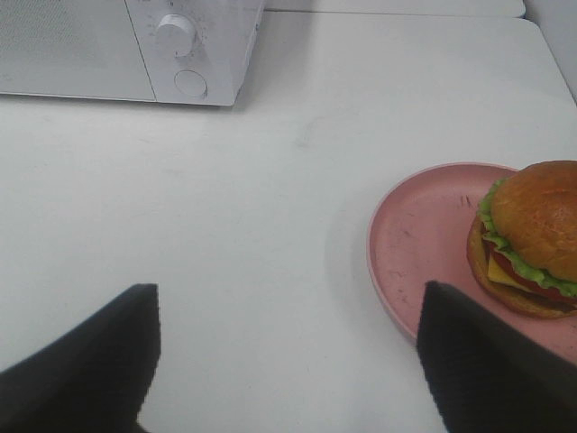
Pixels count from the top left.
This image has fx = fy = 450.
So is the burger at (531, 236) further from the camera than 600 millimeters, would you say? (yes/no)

no

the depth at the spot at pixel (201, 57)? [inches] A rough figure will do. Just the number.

19

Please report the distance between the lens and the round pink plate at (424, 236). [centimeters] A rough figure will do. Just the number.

42

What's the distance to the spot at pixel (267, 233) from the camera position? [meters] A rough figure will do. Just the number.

0.43

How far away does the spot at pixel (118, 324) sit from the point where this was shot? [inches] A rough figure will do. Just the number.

4

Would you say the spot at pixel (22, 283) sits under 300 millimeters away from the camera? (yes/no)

no

